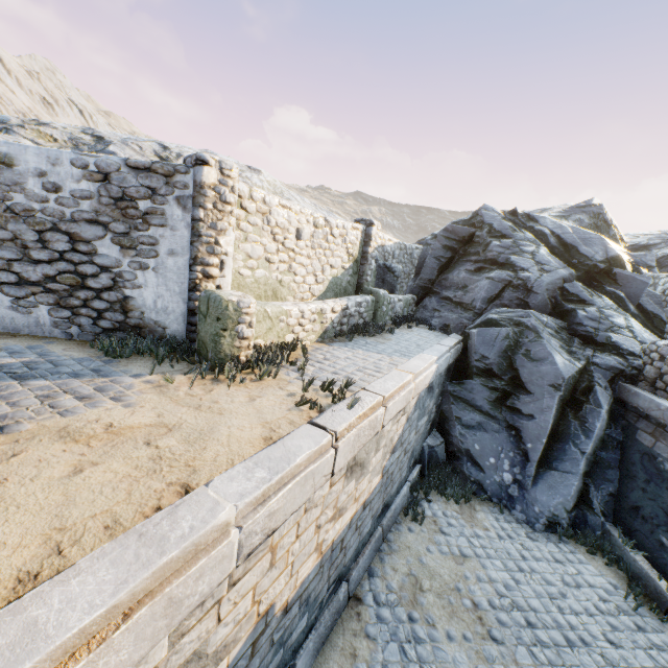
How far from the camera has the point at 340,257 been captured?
372 inches

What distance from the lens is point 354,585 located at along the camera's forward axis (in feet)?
18.1

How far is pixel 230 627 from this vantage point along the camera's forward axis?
275 centimetres

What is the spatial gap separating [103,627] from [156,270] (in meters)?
4.85

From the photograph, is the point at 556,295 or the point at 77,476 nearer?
the point at 77,476

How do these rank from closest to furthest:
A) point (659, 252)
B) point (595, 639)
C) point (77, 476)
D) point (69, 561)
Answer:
point (69, 561) < point (77, 476) < point (595, 639) < point (659, 252)

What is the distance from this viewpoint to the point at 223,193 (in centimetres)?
540

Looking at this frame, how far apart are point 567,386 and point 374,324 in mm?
5093

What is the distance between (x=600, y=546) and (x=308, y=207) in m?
19.0

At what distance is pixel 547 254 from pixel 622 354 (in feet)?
12.3

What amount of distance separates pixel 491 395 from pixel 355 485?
19.1 feet

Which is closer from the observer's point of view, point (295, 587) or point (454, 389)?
point (295, 587)

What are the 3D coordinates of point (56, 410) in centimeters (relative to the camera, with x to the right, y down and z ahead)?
(-292, 81, 352)

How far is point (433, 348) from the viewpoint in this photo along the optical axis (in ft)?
27.4

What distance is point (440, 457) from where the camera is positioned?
9328 mm

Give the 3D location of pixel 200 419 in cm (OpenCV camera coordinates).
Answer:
(-150, 96, 378)

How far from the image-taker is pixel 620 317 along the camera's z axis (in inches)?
367

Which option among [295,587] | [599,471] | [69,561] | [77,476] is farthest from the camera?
[599,471]

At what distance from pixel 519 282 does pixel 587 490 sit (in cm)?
566

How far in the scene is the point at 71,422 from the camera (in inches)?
132

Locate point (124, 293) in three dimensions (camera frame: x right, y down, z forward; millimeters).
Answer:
(-3461, -665, 5523)

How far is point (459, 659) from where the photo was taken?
4.78 m

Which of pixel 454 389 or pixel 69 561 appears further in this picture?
pixel 454 389
